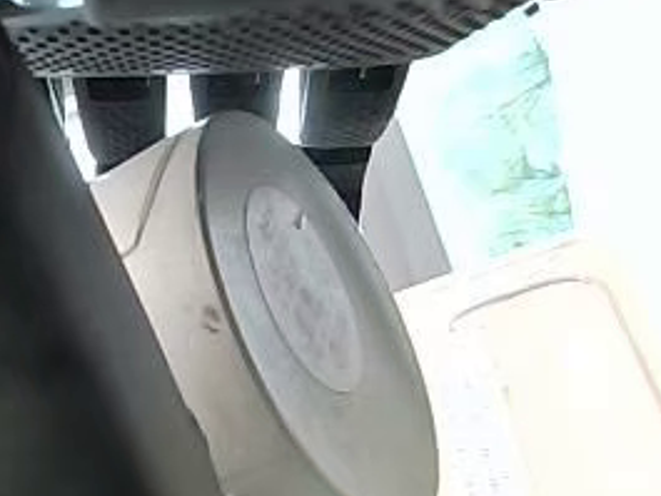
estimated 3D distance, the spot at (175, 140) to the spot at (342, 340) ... 4 centimetres
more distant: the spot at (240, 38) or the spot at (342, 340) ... the spot at (342, 340)
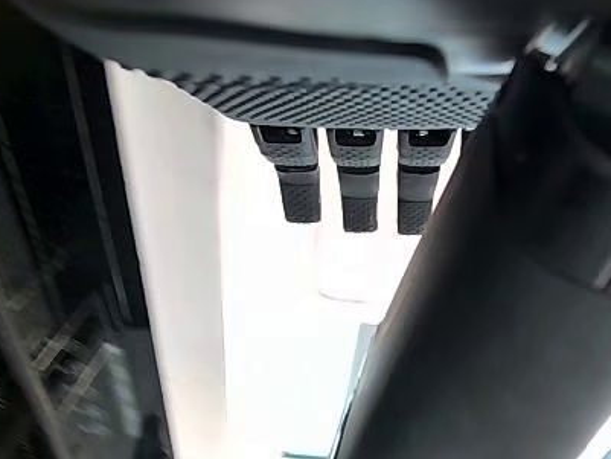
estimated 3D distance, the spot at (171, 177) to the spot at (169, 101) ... 3 centimetres
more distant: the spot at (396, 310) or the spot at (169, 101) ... the spot at (169, 101)
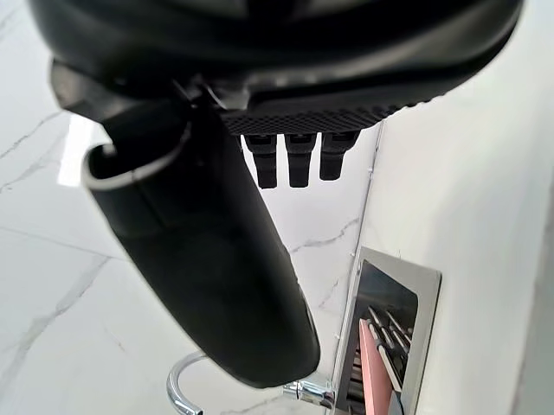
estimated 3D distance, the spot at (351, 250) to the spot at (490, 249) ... 50 centimetres
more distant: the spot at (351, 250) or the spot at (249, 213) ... the spot at (351, 250)
